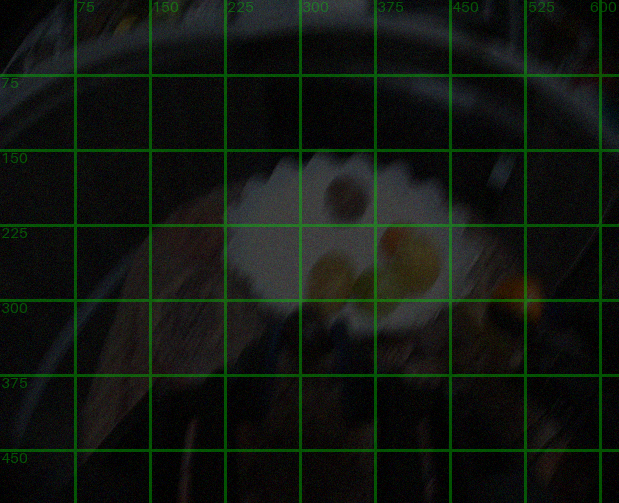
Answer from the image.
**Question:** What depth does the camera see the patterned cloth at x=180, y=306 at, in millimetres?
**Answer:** 237

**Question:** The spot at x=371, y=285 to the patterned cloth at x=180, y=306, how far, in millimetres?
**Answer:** 205

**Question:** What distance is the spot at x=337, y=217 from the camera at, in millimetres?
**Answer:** 338

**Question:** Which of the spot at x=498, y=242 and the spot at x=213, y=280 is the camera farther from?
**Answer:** spot at x=498, y=242

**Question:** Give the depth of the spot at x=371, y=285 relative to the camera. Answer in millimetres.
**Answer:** 209

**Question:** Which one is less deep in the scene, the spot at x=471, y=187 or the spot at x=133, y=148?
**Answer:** spot at x=133, y=148

